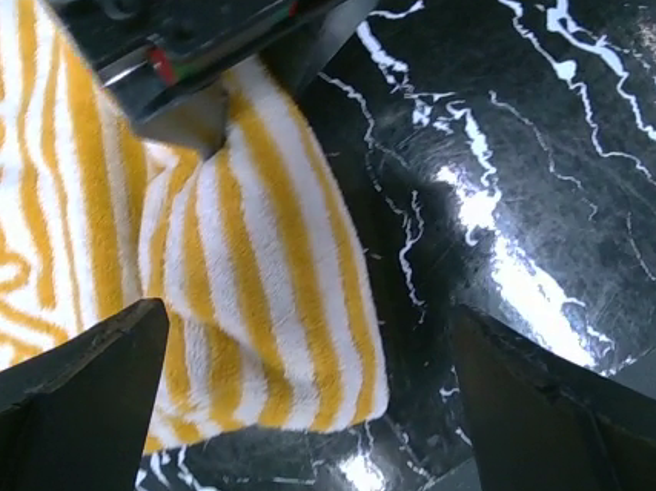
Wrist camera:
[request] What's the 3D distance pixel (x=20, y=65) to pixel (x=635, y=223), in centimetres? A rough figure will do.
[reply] 24 centimetres
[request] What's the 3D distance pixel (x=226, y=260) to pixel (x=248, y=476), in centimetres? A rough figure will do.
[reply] 11 centimetres
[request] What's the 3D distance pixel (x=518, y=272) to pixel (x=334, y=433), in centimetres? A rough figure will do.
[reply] 10 centimetres
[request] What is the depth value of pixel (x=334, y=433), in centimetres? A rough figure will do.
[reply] 24 centimetres
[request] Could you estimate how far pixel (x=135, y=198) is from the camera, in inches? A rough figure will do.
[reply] 9 inches
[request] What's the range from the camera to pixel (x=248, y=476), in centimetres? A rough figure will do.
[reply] 24 centimetres
